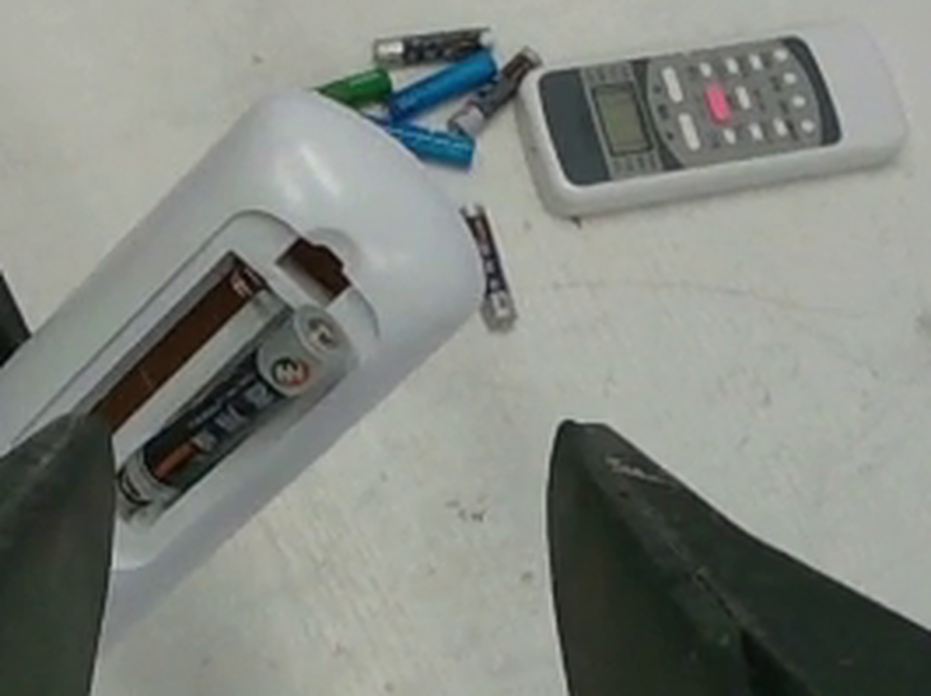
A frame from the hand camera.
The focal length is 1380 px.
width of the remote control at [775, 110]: 5 centimeters
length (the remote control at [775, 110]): 13 centimeters
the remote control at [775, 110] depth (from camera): 48 centimeters
